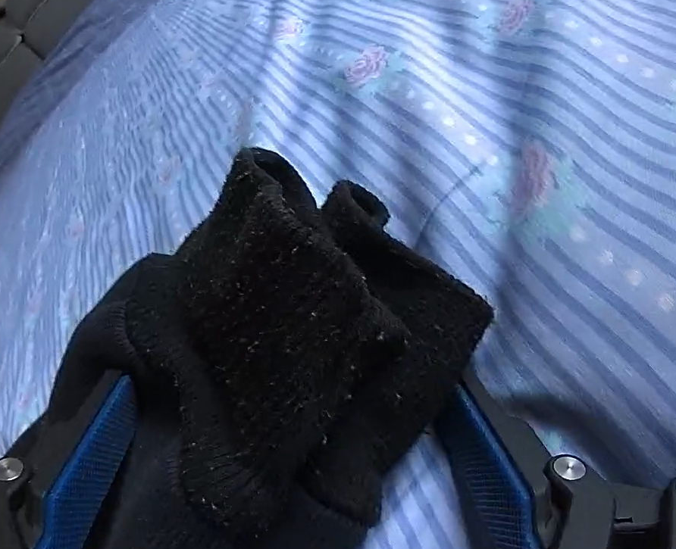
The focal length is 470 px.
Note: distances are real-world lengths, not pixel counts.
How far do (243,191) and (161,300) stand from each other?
0.029 meters

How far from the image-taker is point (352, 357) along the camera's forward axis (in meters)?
0.082

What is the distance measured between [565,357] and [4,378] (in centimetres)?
32.6

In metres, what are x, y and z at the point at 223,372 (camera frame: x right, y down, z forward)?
(-0.021, 0.018, 0.083)

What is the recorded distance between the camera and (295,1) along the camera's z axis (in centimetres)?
24.0

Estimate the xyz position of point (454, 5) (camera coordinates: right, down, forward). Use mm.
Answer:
(46, -99, 151)

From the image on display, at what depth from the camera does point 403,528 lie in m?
0.087

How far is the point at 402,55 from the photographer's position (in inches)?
6.12

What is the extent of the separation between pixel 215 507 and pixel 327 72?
164 mm

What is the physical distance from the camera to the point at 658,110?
0.282ft

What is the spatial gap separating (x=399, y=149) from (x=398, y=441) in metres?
0.085

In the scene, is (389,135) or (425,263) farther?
(389,135)

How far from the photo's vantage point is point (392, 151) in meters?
0.137

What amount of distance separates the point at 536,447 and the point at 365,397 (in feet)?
0.111

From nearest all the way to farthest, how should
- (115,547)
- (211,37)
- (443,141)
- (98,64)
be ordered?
(115,547) → (443,141) → (211,37) → (98,64)

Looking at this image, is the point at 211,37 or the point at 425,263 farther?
the point at 211,37

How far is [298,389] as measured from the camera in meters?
0.079

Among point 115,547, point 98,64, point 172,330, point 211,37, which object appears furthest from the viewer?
point 98,64

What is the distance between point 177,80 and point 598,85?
295mm

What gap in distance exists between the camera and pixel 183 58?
1.082 feet

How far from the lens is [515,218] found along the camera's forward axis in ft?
0.337

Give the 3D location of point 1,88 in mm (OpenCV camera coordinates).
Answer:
(-1182, -650, 1242)

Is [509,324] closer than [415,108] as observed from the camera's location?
Yes
